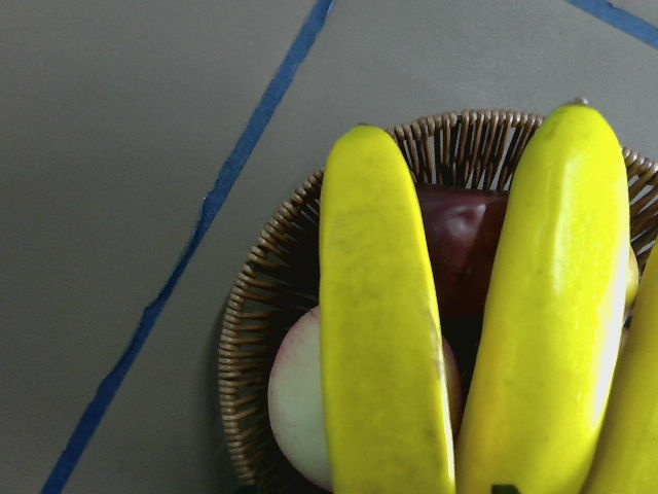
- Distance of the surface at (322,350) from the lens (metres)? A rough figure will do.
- 0.15 m
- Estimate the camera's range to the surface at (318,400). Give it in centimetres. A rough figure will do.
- 17 cm
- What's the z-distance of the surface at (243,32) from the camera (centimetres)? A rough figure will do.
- 26 cm
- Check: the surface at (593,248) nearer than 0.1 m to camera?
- no
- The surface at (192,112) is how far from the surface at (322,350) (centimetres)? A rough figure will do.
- 17 cm
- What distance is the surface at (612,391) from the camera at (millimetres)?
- 152 mm
